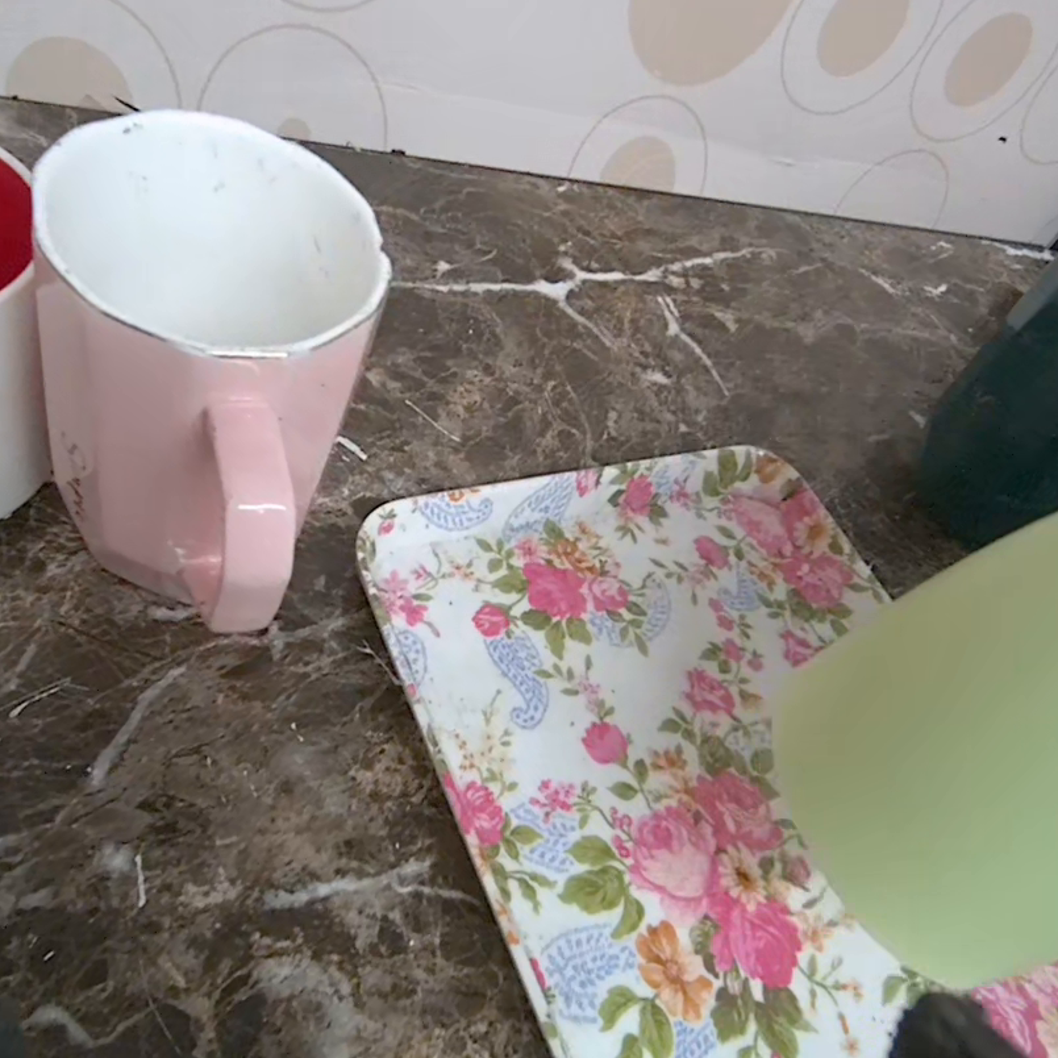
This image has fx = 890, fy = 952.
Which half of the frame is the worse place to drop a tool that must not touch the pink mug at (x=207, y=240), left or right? left
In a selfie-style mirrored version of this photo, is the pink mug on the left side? no
